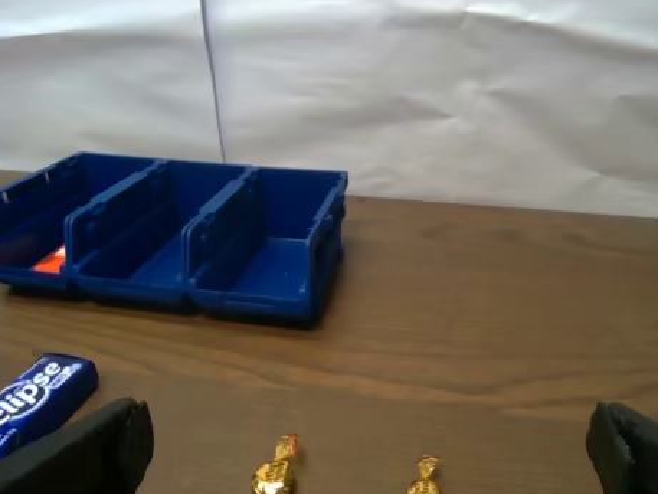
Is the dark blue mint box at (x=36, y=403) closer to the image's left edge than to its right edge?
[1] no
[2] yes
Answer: 2
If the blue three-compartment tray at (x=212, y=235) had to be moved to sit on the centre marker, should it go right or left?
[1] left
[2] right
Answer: 2
